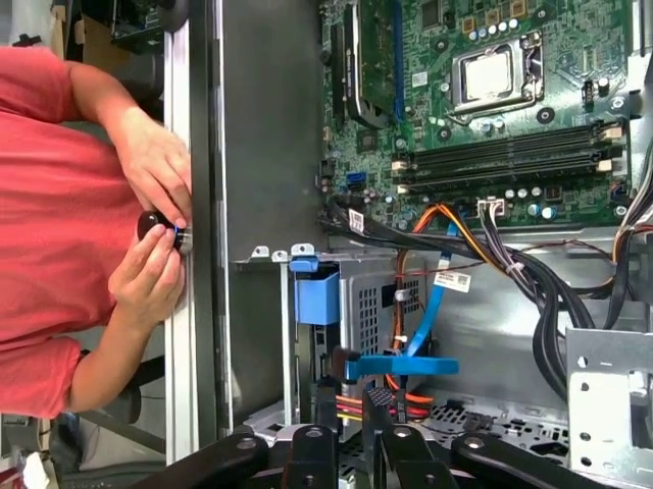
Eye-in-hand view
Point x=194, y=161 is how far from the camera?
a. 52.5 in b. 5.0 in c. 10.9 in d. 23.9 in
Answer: c
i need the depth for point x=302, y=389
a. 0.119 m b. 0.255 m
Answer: b
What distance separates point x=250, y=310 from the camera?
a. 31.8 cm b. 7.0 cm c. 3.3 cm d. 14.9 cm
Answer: a
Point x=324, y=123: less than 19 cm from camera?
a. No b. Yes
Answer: a
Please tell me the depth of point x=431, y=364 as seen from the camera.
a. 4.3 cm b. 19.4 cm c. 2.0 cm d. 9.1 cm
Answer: b
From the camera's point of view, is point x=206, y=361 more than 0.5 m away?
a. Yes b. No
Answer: b
